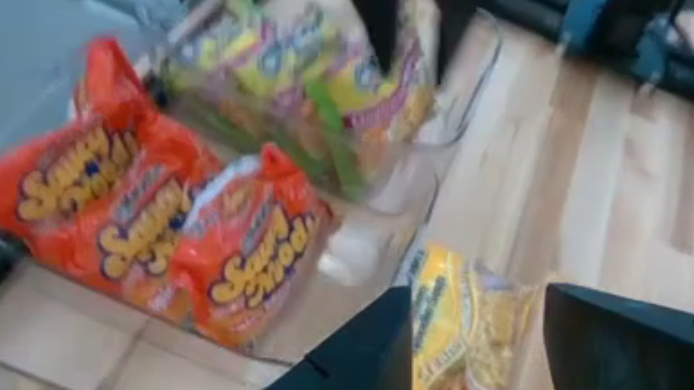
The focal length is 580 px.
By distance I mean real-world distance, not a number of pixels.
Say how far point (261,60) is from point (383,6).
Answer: 6.9 in
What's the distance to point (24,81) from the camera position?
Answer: 60.3 in
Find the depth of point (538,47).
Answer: 26.1 in
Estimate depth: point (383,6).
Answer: 12.7 in
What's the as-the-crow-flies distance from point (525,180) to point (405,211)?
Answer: 5.1 in
